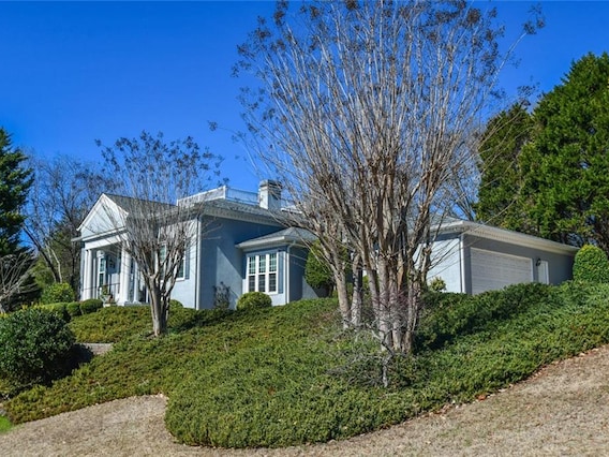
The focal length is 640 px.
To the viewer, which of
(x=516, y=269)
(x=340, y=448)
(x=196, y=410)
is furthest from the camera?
(x=516, y=269)

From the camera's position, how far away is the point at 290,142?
391 inches

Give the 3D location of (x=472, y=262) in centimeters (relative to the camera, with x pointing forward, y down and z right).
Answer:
(2005, 106, 528)

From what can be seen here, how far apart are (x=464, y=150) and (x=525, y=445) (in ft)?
15.3

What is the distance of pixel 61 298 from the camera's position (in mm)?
25828

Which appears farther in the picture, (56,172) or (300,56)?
(56,172)

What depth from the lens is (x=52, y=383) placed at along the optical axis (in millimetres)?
13826

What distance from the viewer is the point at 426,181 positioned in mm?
9235

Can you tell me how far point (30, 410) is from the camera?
12.2 m

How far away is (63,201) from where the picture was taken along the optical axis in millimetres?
35539

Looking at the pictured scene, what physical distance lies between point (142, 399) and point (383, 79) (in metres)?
7.09

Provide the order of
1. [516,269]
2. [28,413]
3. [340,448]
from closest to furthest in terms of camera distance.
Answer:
[340,448]
[28,413]
[516,269]

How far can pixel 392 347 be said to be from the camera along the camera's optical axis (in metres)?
9.36

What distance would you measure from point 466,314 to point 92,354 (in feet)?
29.7

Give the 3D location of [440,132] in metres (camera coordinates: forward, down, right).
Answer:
(9.07, -1.36, 1.93)

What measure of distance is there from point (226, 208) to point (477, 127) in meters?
14.1

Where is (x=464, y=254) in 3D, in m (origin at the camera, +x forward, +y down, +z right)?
(19.70, 0.81, 4.95)

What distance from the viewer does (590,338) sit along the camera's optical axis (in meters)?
9.82

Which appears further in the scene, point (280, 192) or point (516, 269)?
point (516, 269)

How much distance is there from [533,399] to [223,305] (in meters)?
15.5

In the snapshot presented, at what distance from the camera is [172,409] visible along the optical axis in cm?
953

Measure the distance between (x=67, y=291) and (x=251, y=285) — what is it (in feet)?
27.2

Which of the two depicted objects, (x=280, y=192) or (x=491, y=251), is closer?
(x=280, y=192)
